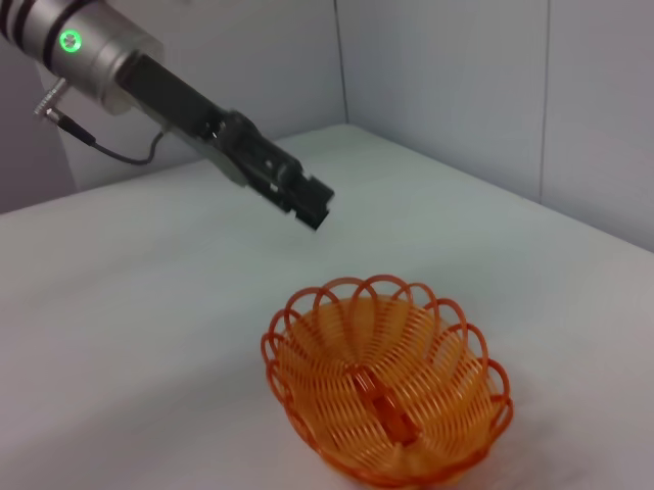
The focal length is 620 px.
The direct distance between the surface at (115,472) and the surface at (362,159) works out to 516 mm.
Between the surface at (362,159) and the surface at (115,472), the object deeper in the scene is the surface at (362,159).
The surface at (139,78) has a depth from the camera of 337 mm.
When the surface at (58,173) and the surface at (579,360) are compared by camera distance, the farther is the surface at (58,173).
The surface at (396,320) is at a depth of 422 mm.
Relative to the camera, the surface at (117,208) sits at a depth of 743 mm.
